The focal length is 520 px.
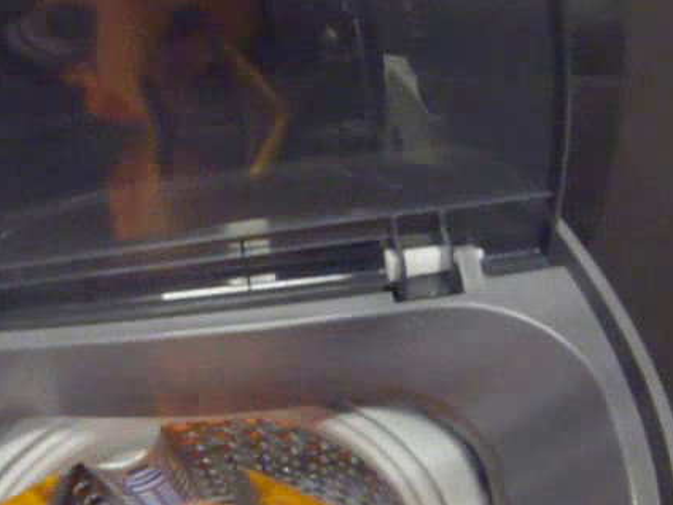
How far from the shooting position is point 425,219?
194 mm

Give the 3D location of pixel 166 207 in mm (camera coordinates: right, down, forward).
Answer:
(-70, -22, 207)

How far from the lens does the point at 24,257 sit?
8.49 inches

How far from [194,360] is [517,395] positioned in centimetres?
12.1

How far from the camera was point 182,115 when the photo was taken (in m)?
0.183

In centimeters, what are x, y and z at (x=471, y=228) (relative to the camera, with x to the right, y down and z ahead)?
(5.3, -1.0, 19.6)

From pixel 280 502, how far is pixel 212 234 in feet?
0.424

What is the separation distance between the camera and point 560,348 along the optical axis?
6.31 inches

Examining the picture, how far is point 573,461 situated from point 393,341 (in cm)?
8.3

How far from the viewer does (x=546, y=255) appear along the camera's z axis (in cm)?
19.4

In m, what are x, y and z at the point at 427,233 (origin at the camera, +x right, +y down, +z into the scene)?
(0.035, -0.008, 0.196)

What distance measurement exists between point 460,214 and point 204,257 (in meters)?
0.107

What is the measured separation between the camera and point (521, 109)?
0.585 ft

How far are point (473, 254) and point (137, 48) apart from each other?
0.144m

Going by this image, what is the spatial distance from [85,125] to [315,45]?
95 mm

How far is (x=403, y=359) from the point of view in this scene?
188mm

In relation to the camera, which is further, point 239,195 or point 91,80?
point 239,195

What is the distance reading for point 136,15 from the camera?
15.1cm

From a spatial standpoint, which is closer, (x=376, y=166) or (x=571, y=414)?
(x=571, y=414)

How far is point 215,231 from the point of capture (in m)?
0.211
